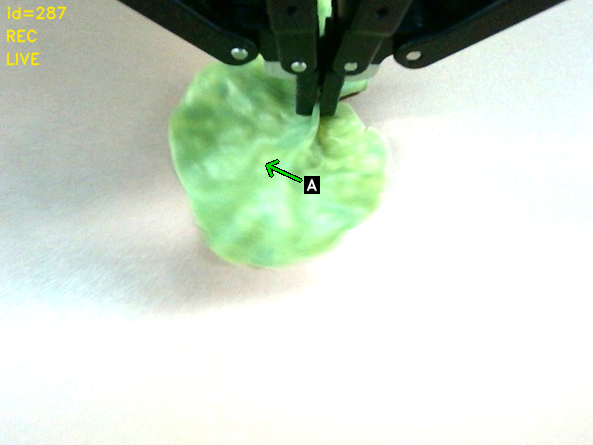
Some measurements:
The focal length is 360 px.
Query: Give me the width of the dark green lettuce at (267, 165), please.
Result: ~96 mm.
